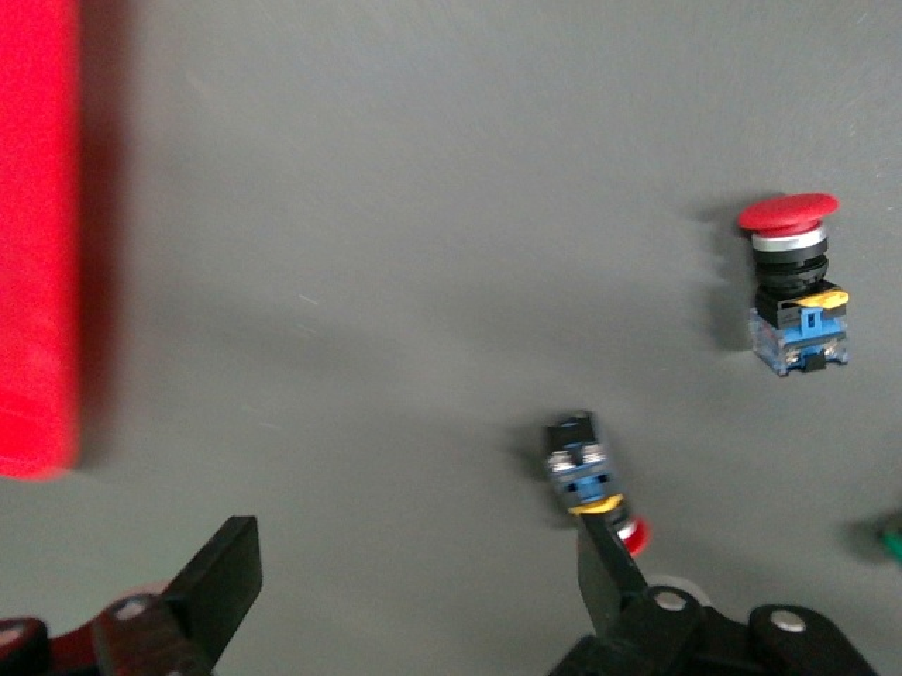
Side offset from my fingertips to the red button located at (592, 480), in meters?
Answer: 0.082 m to the right
Looking down the gripper's axis, how far ahead of the tips is the red button located at (592, 480), in meters?
Answer: approximately 0.119 m
